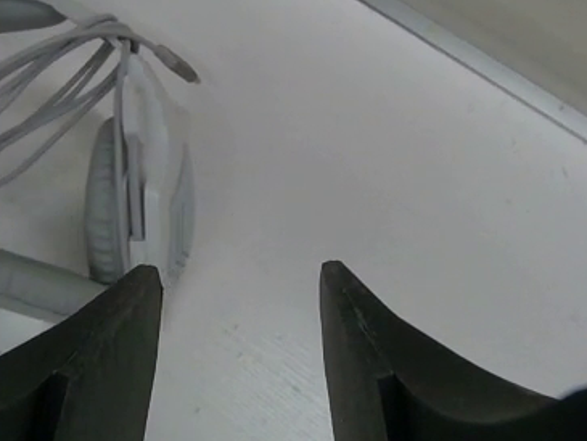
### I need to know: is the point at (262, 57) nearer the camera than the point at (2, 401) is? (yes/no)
No

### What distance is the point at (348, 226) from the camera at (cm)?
Roughly 46.9 cm

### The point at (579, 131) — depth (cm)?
Roughly 53.1 cm

